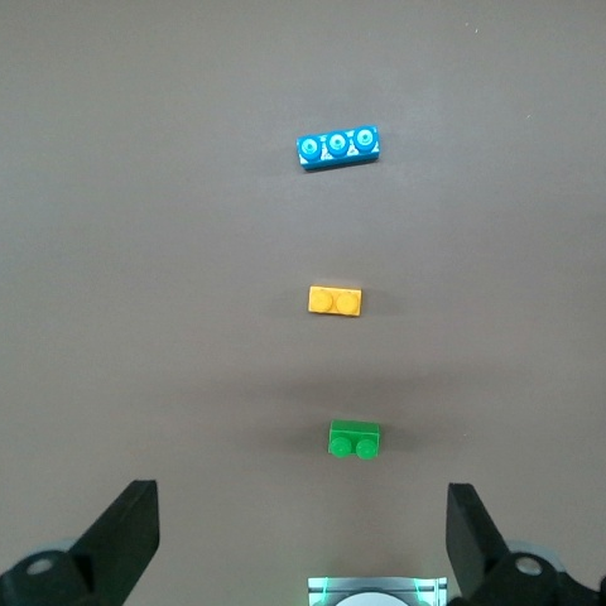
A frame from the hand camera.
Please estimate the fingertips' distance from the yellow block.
around 43.5 cm

